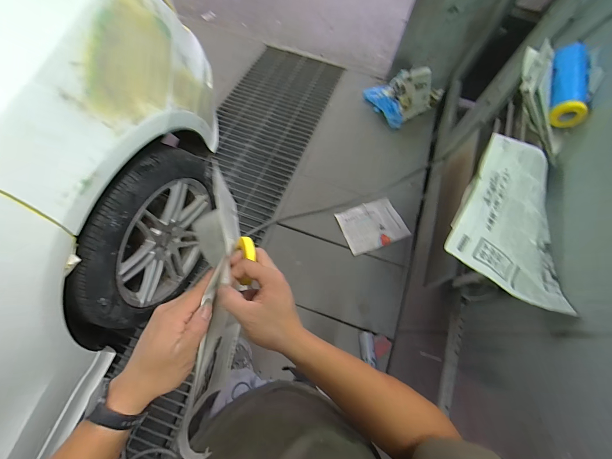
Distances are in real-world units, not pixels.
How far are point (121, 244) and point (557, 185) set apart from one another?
1173 millimetres

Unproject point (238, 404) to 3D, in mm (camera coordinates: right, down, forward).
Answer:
(-108, 280, 440)

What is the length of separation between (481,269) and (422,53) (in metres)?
1.638

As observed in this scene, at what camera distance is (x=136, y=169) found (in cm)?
84.6

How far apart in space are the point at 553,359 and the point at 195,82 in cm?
124.7

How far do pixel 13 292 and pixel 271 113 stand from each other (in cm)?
163.4

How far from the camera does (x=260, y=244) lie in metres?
1.492

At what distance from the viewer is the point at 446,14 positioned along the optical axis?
1.466 metres

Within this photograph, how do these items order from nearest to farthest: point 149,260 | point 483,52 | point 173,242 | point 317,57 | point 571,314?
1. point 571,314
2. point 149,260
3. point 173,242
4. point 483,52
5. point 317,57

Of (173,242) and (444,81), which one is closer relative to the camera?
(173,242)

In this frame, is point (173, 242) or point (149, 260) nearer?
point (149, 260)

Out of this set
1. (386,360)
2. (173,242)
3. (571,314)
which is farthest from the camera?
(386,360)

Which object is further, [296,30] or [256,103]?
[296,30]

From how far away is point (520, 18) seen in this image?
1.254 metres

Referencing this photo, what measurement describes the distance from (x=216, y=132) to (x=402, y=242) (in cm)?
109.6

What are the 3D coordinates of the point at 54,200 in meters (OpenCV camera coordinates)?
(-0.543, -0.063, 0.596)

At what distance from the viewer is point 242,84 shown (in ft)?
6.388

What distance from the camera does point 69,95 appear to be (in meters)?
0.580

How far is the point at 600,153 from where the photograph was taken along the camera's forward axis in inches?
21.17

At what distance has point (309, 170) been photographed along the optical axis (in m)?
1.679

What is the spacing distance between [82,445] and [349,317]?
48.36 inches

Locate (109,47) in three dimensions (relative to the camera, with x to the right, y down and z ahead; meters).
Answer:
(-0.462, -0.428, 0.647)

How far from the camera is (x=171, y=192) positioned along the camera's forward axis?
1.031m
